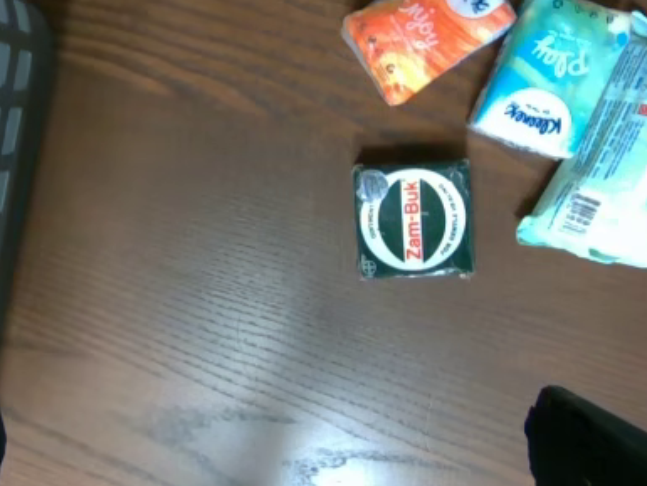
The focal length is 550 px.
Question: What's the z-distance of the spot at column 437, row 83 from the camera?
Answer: about 0.313 metres

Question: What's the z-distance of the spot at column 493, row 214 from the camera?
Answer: about 0.324 metres

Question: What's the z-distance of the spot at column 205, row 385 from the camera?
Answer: about 0.354 metres

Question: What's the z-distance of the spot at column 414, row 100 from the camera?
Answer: about 0.315 metres

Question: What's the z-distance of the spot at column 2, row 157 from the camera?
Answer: about 0.273 metres

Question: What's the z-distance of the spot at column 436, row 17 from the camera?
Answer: about 0.274 metres

